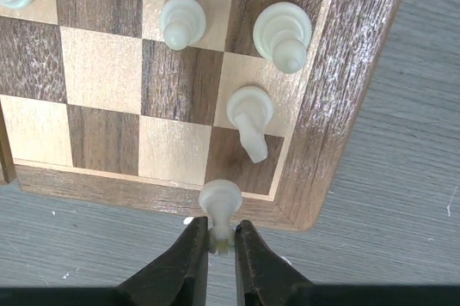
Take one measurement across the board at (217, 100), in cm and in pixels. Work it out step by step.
True span ≈ 14.4 cm
Edge pixels: (0, 100), (361, 100)
Apparent span = 361 - 0 = 361 px
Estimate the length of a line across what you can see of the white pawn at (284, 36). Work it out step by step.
True span ≈ 1.9 cm
Edge pixels: (254, 30), (310, 42)
Apparent span = √((310 - 254)² + (42 - 30)²) = 57 px
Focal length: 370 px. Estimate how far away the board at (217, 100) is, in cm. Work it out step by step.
Distance from the camera = focal length · true span / apparent span = 370 · 14.4 / 361 = 14.8 cm
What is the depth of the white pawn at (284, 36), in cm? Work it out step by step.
Distance from the camera = focal length · true span / apparent span = 370 · 1.9 / 57 = 12.3 cm
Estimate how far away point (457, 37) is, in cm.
15.0
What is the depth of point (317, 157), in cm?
15.9
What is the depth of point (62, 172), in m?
0.169
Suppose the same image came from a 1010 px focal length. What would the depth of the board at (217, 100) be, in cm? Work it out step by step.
Distance from the camera = focal length · true span / apparent span = 1010 · 14.4 / 361 = 40.3 cm
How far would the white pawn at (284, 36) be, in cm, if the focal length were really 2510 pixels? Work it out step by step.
Distance from the camera = focal length · true span / apparent span = 2510 · 1.9 / 57 = 83.7 cm
